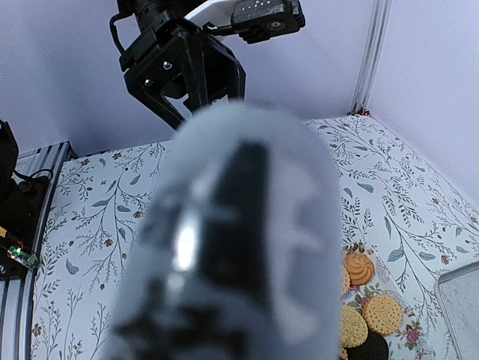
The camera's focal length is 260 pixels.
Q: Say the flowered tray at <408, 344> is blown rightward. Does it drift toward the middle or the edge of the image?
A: The edge
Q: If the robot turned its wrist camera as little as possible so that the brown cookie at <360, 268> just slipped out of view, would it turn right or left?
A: Left
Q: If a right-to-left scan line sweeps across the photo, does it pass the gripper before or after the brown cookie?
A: After
